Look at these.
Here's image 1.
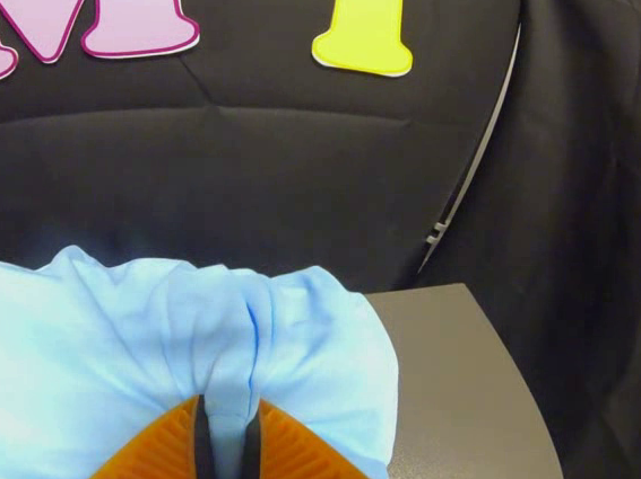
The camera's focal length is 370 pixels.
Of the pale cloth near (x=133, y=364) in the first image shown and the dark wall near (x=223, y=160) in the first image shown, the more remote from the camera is the dark wall.
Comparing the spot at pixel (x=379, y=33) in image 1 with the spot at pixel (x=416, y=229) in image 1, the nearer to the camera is the spot at pixel (x=379, y=33) in image 1.
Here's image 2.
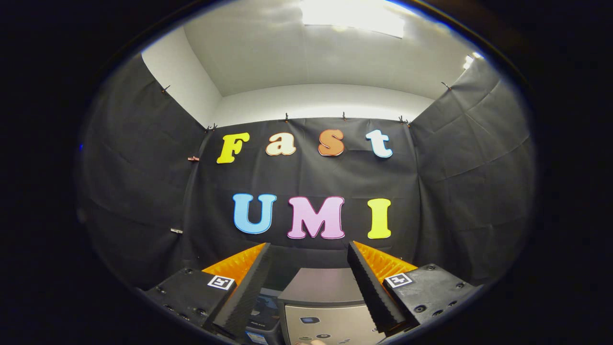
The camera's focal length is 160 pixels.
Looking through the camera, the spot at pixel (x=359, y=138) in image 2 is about 1149 mm away.
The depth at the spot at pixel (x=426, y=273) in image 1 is 812 mm.
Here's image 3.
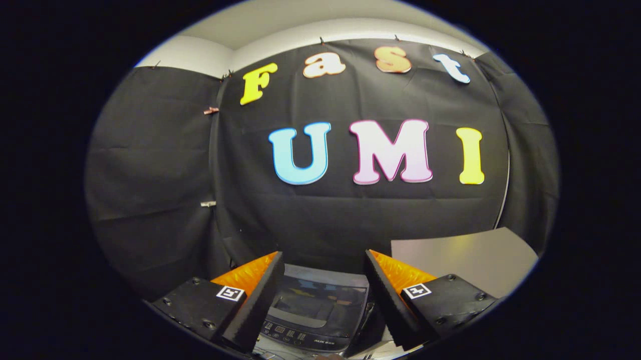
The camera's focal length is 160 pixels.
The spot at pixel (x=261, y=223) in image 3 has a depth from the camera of 873 mm.
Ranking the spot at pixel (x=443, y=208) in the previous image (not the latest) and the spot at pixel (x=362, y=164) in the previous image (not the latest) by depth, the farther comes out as the spot at pixel (x=362, y=164) in the previous image (not the latest).
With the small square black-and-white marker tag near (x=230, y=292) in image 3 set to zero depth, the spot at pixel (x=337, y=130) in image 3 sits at 635 mm.
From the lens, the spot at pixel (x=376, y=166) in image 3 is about 667 mm away.
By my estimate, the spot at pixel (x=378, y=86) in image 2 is 2072 mm from the camera.
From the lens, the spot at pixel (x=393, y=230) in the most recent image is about 671 mm away.
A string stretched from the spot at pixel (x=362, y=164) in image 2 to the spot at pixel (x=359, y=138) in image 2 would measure 258 mm.
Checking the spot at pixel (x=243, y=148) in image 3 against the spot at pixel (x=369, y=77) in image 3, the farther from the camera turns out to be the spot at pixel (x=243, y=148) in image 3.
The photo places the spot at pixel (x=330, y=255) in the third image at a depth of 772 mm.
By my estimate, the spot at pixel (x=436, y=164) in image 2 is 826 mm from the camera.
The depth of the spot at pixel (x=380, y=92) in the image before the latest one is 2046 mm.
